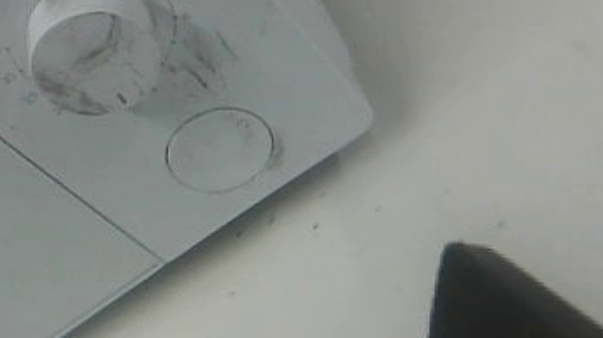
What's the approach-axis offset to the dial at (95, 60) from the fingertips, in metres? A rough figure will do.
0.12
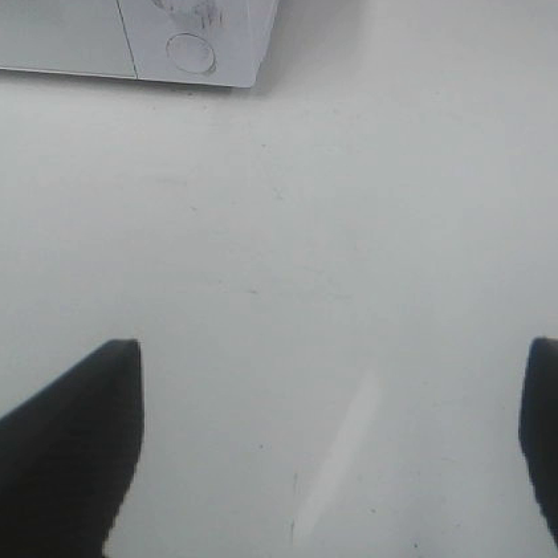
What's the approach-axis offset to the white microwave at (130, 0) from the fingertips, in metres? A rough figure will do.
0.39
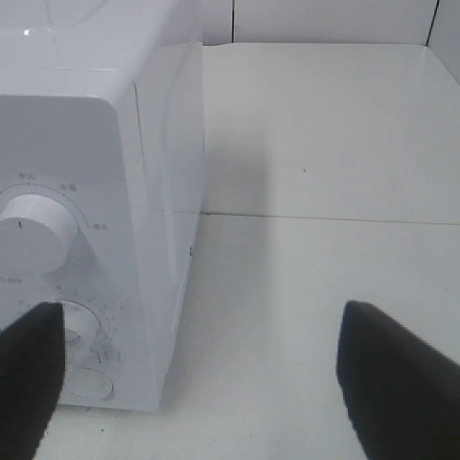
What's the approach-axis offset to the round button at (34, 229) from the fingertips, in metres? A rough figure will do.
0.10
